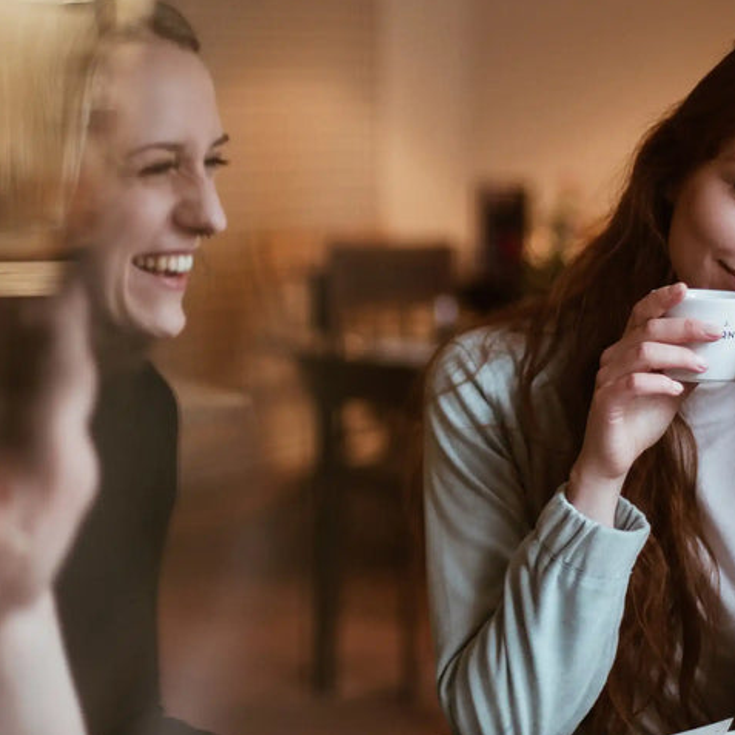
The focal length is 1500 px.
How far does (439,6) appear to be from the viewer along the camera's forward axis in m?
5.21

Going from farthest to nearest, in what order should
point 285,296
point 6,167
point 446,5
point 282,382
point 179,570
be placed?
point 446,5 > point 282,382 > point 285,296 > point 179,570 > point 6,167

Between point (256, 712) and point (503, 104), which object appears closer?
point (256, 712)

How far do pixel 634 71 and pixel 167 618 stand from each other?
4828 mm

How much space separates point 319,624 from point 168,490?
2413 millimetres

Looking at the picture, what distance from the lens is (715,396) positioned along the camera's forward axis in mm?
1400

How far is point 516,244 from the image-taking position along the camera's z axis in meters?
5.06

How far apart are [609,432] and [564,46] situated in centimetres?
472

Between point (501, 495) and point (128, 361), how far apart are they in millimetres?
506

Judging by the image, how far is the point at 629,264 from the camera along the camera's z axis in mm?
1414

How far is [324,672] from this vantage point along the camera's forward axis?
133 inches

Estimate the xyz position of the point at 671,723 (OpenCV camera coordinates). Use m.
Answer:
(0.27, 0.32, 1.33)

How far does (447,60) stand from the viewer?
5476mm

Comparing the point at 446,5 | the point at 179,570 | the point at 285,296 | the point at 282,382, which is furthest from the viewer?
the point at 446,5

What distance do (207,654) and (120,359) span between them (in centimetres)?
36

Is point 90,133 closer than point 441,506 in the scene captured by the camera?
Yes

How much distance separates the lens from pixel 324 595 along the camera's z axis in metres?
3.42

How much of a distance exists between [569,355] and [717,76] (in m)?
0.29

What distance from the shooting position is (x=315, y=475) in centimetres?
324

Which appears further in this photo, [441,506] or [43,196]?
[441,506]

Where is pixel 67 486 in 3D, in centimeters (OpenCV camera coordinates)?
(-17, 7, 84)

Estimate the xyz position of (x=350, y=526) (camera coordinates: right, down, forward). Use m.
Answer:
(-0.05, 0.45, 4.25)

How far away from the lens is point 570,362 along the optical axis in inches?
54.4
